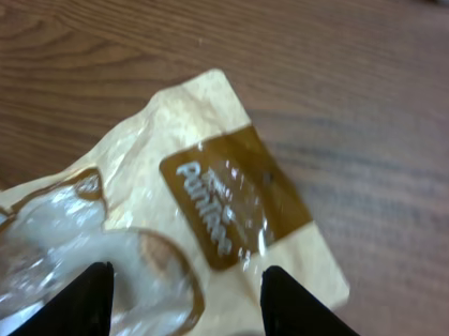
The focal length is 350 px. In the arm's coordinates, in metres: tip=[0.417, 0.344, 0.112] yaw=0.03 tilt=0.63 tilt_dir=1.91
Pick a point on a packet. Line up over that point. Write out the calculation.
Packet: pixel (175, 204)
Spot straight below the gripper: (229, 248)
Gap right in the picture ≈ -0.030 m
Gap up in the picture ≈ 0.023 m
Picture right, in the arm's axes = (cos(yaw), sin(yaw)) = (cos(0.03), sin(0.03)) = (1.000, 0.030)
Picture up, in the arm's axes = (-sin(yaw), cos(yaw)) = (-0.030, 1.000)
Move = gap right × picture right + gap up × picture up = -0.030 × (1.000, 0.030) + 0.023 × (-0.030, 1.000) = (-0.031, 0.022) m
Goal = tip + move = (0.417, 0.344) + (-0.031, 0.022) = (0.386, 0.366) m
Length of the move = √((-0.031)² + 0.022²) = 0.038 m
Lined up already (within 0.02 m)? 0.038 ≥ 0.02, so no
